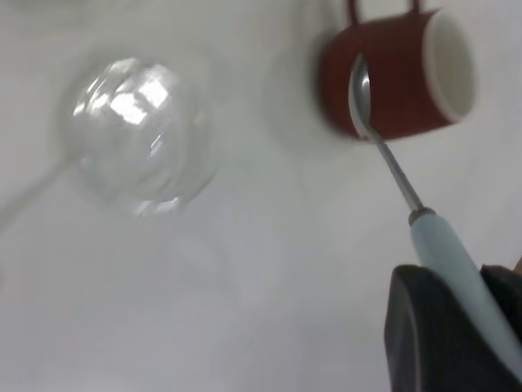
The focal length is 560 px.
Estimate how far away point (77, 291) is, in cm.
27.5
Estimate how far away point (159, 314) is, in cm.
30.9
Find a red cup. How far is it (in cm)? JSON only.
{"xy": [415, 52], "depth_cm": 35.9}
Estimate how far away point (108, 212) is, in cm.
29.0
